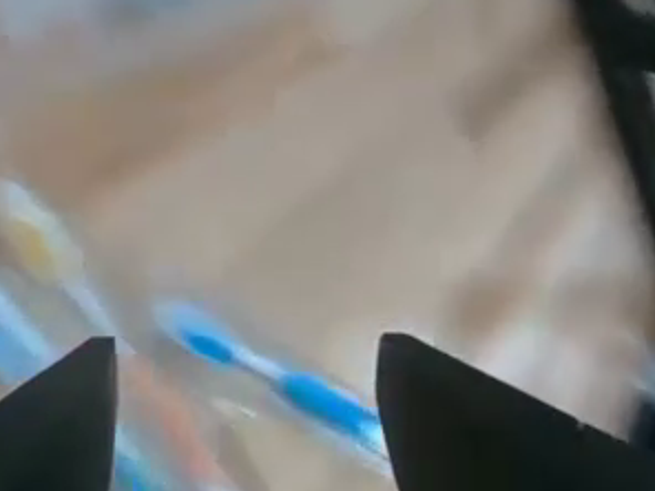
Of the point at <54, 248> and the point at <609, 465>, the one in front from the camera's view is the point at <609, 465>.
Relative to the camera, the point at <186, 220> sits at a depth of 24.7 centimeters.
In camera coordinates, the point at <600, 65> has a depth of 58.0 centimeters.
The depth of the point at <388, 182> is 35.3 centimeters.
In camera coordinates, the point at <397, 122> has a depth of 36.8 centimeters.
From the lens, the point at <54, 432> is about 6.9 centimeters away.
